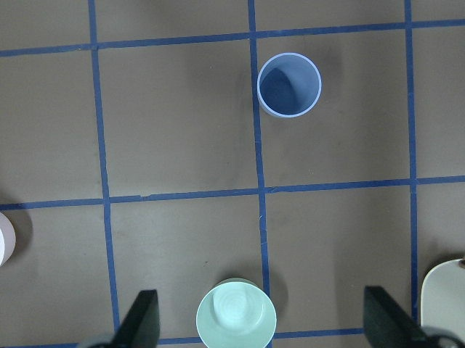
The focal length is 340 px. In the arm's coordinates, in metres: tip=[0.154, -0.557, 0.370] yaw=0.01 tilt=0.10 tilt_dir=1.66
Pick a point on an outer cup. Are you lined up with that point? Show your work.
Outer cup: at (289, 79)
Where the gripper would land: (244, 207)
Gap right in the picture ≈ 0.069 m
Gap up in the picture ≈ 0.193 m
Picture right, in the arm's axes = (cos(yaw), sin(yaw)) = (cos(0.01), sin(0.01)) = (1.000, 0.010)
Picture up, in the arm's axes = (-sin(yaw), cos(yaw)) = (-0.010, 1.000)
Move = gap right · picture right + gap up · picture up = 0.069 · (1.000, 0.010) + 0.193 · (-0.010, 1.000) = (0.067, 0.194) m
Goal = tip + move = (0.154, -0.557) + (0.067, 0.194) = (0.221, -0.363) m
Distance to move = √(0.067² + 0.194²) = 0.205 m
Lined up (within 0.02 m)? 0.205 ≥ 0.02, so no
